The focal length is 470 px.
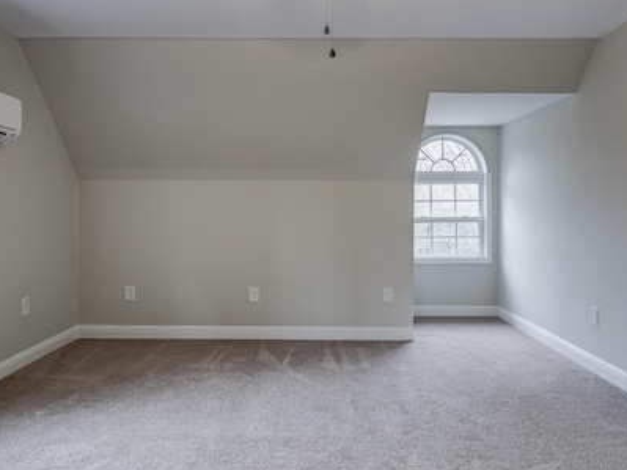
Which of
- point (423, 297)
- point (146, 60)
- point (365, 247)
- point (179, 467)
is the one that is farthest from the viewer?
point (423, 297)

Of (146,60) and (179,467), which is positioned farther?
(146,60)

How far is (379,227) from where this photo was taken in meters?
4.20

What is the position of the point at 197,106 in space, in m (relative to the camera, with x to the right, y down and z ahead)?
(-0.91, -1.01, 3.71)

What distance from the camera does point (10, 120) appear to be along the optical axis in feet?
9.86

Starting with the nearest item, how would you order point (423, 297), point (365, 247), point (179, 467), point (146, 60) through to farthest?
point (179, 467) → point (146, 60) → point (365, 247) → point (423, 297)

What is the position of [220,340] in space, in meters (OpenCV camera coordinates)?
(-0.81, 0.93, 4.19)

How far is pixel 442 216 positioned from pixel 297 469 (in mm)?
3750

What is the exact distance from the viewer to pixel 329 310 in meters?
4.23

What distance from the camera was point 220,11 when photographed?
9.41ft

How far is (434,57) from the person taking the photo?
11.1 ft

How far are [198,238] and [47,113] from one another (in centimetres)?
153

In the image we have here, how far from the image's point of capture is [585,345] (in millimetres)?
3486

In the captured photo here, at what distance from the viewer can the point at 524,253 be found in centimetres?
455

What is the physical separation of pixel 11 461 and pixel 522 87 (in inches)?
154

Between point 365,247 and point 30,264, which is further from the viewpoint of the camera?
point 365,247

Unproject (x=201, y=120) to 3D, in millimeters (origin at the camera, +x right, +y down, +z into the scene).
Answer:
(-890, -918, 3798)

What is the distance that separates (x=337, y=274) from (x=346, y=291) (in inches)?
6.9

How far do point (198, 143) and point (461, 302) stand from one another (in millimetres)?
3215

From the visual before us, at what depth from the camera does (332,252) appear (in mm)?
4214

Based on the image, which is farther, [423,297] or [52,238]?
[423,297]

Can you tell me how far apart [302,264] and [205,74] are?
1.77 m

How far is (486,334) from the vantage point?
4.44 m
